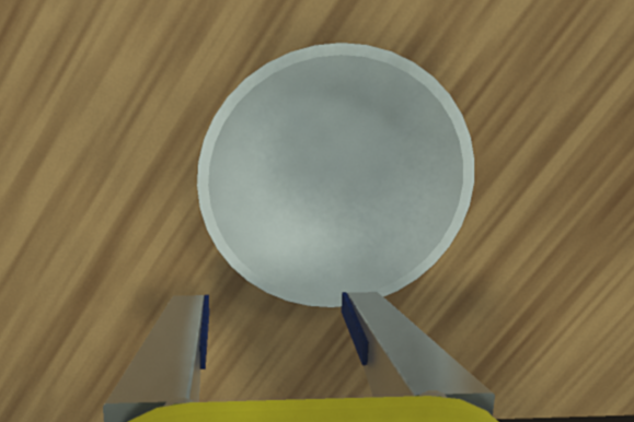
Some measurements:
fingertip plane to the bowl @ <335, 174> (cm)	4.7
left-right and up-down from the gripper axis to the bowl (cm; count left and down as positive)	(-2.2, -1.8)
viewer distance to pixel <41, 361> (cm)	19.0
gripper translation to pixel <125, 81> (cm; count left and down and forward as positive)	(4.1, -4.6, 5.2)
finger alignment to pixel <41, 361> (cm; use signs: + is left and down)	(7.6, 5.0)
